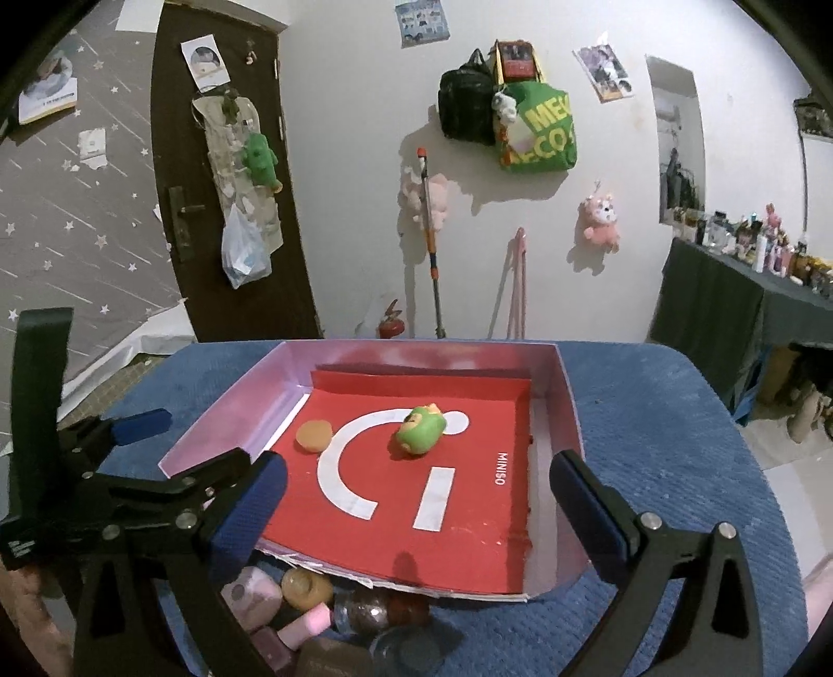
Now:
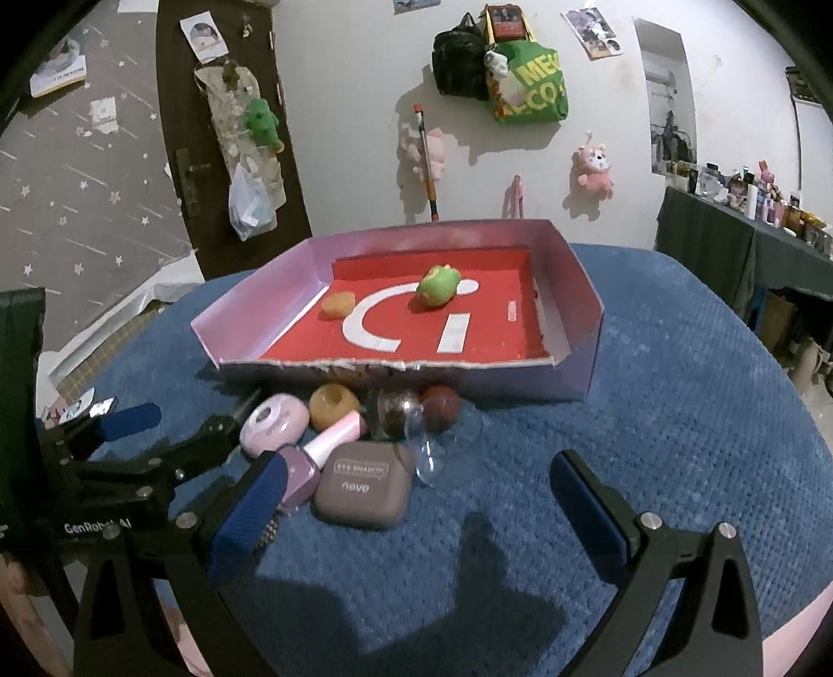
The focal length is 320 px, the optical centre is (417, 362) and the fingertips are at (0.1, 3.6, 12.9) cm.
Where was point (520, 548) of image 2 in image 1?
out of view
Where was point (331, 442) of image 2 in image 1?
[303, 634]
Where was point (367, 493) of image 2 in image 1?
out of view
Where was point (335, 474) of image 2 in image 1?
[307, 668]
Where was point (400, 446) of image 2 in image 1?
[367, 653]
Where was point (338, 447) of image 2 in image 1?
[310, 639]
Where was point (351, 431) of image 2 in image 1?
[321, 625]
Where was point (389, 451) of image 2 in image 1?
[356, 657]
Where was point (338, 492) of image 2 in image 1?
out of view
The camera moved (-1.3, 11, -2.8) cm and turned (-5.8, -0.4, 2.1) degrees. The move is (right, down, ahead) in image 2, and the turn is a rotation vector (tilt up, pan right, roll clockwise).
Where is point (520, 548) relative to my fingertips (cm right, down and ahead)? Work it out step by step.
In image 1: out of view, so can't triangulate
Depth by eye: about 12.8 cm
Right of the camera: about 4.9 cm
Down from the camera: about 8.9 cm
Offset = (right, down, depth) - fingertips = (4.9, 8.9, 12.8) - (0.1, 3.6, 12.9) = (4.8, 5.3, -0.1) cm
Between the fingers? no
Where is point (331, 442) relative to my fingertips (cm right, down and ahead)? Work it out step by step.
In image 1: (303, 634)
Lens distortion: too large to triangulate
Depth by eye: about 18.2 cm
Right of the camera: about -5.1 cm
Down from the camera: about 4.8 cm
Offset = (right, down, depth) - fingertips = (-5.1, 4.8, 18.2) - (0.1, 3.6, 12.9) = (-5.2, 1.2, 5.3) cm
Between the fingers? no
